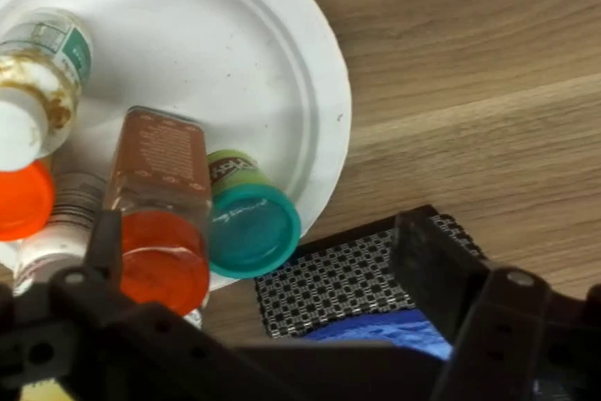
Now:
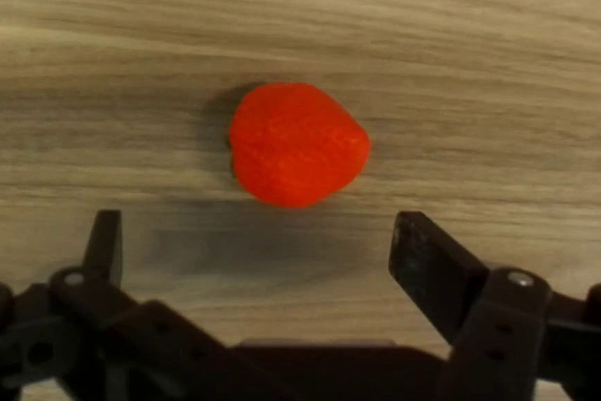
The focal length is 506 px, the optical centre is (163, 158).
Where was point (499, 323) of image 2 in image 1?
on the gripper
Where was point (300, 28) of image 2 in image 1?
out of view
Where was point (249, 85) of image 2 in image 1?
out of view
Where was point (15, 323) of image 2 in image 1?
on the gripper
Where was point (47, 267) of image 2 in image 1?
[420, 14]
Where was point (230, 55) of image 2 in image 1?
out of view
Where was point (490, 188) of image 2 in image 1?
out of view
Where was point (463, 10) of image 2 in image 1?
out of view
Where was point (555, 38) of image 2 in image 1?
out of view
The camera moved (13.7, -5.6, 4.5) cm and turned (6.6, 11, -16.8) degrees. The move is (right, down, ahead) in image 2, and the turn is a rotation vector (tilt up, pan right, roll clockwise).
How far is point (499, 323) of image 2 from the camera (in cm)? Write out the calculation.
Match in image 1: it moves with the camera, so can't triangulate
Depth by eye ≈ 9.2 cm
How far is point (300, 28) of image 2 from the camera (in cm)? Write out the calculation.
Match in image 1: out of view, so can't triangulate
Depth by eye ≈ 18.7 cm
